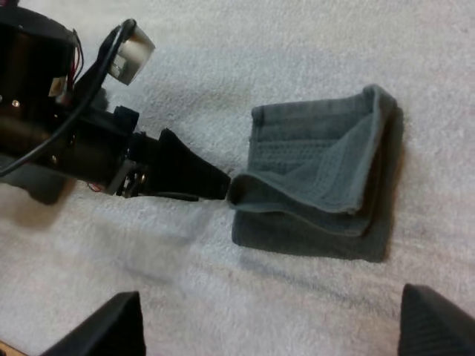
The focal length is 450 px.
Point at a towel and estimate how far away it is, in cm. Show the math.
Pixel: (312, 194)
Endpoints: (303, 254), (323, 100)
Span in pixels = √((323 - 303)² + (254 - 100)²) = 155 px
Real span ≈ 15.0 cm
Distance from the camera = focal length × real span / span in pixels = 450 × 15.0 / 155 = 43.5 cm
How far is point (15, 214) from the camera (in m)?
0.561
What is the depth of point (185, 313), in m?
0.440
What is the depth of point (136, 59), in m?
0.331
